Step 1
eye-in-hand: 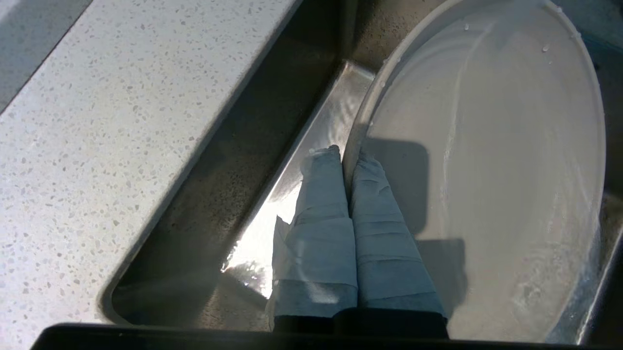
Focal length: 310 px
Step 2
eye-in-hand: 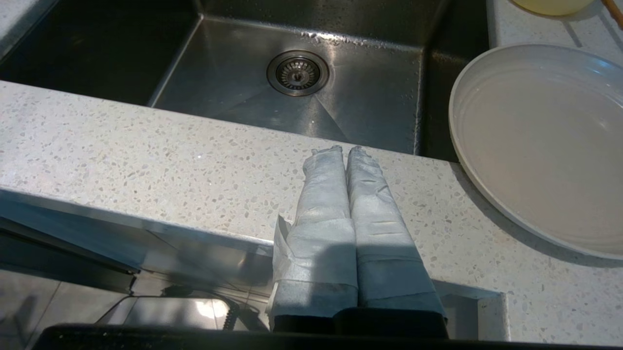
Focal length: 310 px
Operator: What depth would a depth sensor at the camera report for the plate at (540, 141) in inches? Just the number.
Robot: 10.4
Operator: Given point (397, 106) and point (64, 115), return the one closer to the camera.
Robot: point (64, 115)
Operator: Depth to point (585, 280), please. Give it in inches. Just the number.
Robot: 8.7
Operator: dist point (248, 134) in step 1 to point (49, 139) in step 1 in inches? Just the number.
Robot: 6.4
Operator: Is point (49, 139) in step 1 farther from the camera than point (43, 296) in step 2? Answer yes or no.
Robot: No.
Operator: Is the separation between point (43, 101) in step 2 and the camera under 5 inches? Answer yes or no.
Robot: No.
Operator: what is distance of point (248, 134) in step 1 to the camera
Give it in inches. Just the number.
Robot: 12.8
